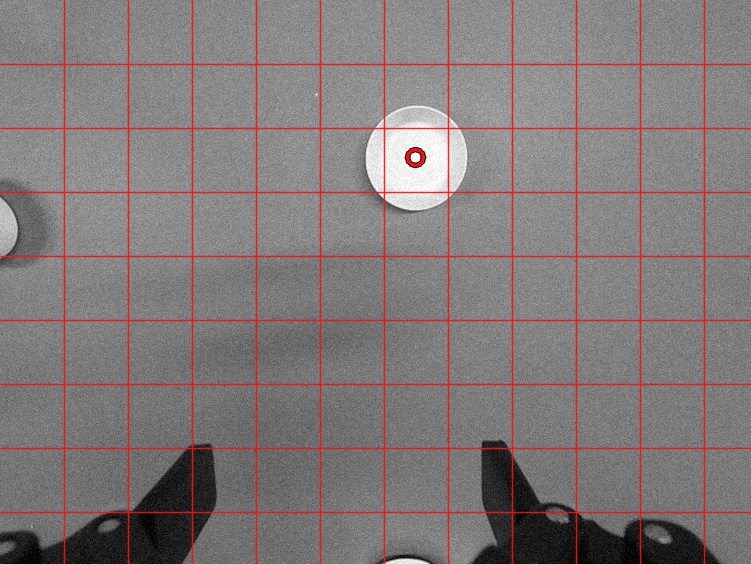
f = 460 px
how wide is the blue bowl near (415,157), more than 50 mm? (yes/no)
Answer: Yes
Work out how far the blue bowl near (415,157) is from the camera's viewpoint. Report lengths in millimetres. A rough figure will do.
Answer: 571 mm
